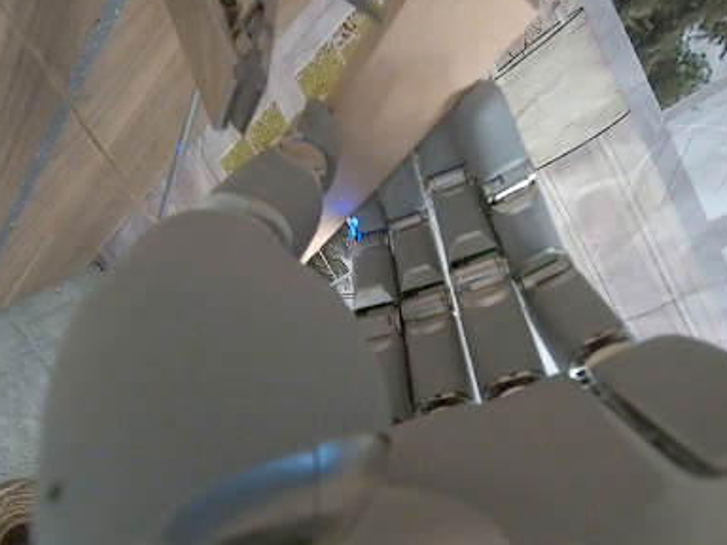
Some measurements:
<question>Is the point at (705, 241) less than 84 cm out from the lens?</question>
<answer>yes</answer>
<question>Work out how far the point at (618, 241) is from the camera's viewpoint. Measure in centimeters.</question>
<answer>about 48.7 cm</answer>
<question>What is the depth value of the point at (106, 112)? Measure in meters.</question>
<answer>about 0.484 m</answer>
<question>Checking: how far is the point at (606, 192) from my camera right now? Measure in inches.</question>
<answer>about 18.8 in</answer>
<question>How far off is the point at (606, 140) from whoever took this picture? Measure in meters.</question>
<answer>about 0.462 m</answer>
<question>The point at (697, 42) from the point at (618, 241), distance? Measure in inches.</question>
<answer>about 7.2 in</answer>
